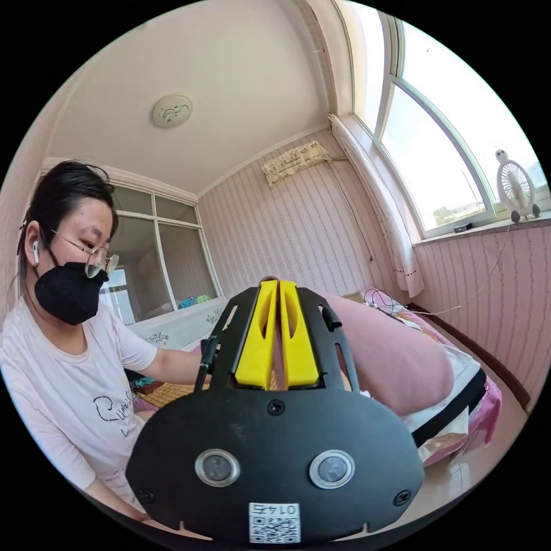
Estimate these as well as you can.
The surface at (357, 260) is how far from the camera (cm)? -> Approximately 214.6 cm.
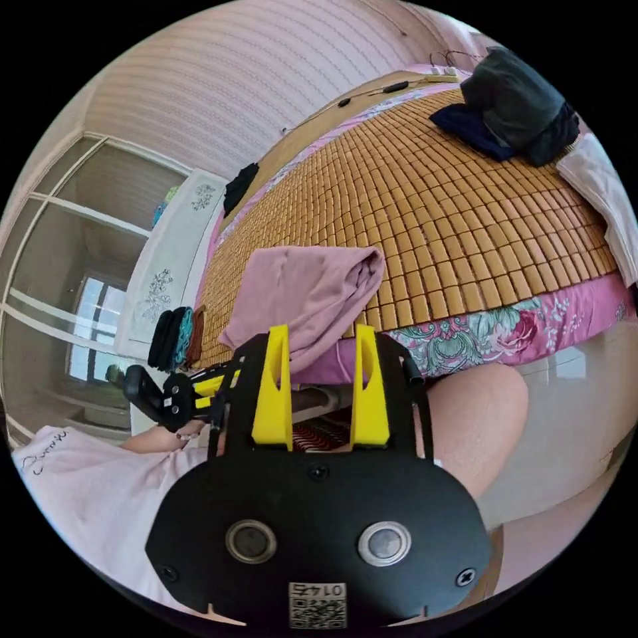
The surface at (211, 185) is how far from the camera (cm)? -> Approximately 144.8 cm.
